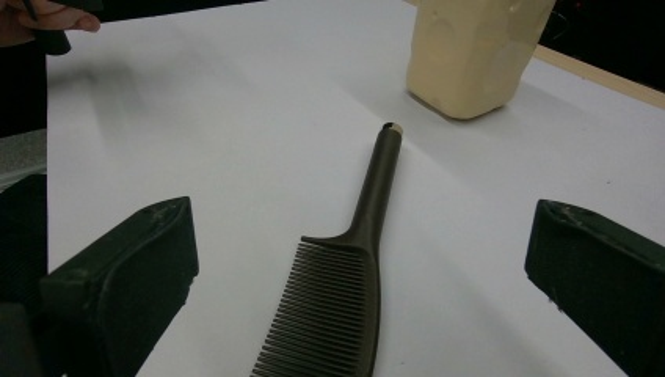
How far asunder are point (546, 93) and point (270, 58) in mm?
296

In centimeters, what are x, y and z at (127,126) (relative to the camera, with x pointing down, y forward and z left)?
(-5.2, 28.8, 17.4)

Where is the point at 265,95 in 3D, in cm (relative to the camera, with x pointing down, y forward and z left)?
(-9.0, 33.0, 6.4)

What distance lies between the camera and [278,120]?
0.300 m

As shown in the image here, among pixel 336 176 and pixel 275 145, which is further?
pixel 275 145

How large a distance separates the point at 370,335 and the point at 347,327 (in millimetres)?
11

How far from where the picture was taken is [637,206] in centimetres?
23.1

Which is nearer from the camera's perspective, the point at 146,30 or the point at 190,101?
the point at 190,101

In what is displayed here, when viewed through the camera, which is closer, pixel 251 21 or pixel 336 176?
pixel 336 176

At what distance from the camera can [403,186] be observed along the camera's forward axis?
24.2cm

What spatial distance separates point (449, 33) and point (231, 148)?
0.191 meters

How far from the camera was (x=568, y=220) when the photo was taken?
7.6cm

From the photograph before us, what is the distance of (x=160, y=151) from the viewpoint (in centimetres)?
26.5

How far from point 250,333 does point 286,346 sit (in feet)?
0.067

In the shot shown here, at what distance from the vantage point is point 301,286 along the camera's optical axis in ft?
0.586

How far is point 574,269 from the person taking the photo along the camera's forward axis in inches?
2.93

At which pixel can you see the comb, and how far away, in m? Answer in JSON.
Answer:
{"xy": [345, 289], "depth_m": 0.173}

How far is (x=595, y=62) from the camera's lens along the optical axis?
155.6 cm
